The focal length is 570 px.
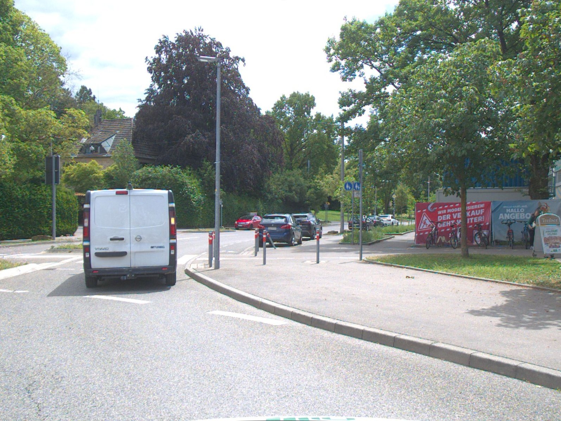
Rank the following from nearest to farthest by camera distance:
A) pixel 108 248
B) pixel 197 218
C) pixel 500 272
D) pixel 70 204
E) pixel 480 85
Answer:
pixel 108 248
pixel 500 272
pixel 480 85
pixel 70 204
pixel 197 218

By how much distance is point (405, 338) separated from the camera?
20.8ft

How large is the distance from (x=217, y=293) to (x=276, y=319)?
9.34 feet

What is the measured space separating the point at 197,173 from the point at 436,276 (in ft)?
185

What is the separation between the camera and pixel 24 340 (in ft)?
22.4

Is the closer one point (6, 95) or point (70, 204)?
point (6, 95)

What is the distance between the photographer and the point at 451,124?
15854 millimetres

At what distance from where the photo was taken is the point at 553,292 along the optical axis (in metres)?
9.22

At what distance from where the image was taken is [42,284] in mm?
12325

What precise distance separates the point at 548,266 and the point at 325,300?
25.2ft

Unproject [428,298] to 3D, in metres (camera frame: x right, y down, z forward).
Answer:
(2.34, 1.32, 8.96)

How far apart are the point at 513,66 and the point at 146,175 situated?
47.5m

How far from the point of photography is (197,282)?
12.4 m

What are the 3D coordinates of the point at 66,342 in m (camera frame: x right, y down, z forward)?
(-2.57, 1.51, 6.81)

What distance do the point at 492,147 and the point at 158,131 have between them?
4703cm

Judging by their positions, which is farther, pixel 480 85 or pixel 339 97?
pixel 339 97

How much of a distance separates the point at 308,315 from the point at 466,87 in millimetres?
12679

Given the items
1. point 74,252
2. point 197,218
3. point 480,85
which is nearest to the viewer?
point 480,85

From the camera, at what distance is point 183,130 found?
193 ft

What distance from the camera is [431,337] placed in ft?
20.6

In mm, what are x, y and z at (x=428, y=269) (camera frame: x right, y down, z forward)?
(3358, 1279, 12867)

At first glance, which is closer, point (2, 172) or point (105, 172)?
point (2, 172)

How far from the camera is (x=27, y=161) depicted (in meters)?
30.7
